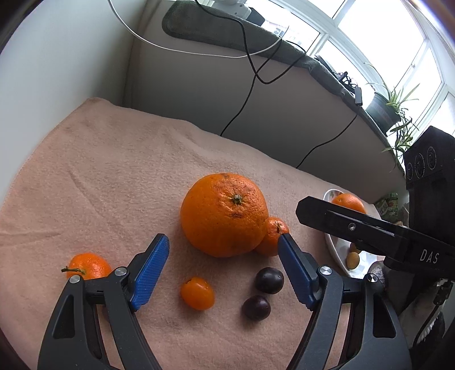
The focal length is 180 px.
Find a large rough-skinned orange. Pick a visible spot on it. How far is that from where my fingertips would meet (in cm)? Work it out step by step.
Where the fingertips would meet: pixel (224, 235), depth: about 13.1 cm
Large rough-skinned orange: pixel (223, 211), depth: about 12.1 cm
Forward = object depth - fingertip depth = 12.1 - 13.1 = -1.0 cm
Right of the fingertips: about 0.0 cm
Down from the fingertips: about -2.0 cm
Distance = sqrt(forward^2 + right^2 + down^2) = sqrt((-1.0)^2 + 0.0^2 + (-2.0)^2) = 2.2 cm
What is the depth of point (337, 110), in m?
0.340
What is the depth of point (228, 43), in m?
0.245
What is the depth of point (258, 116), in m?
0.365
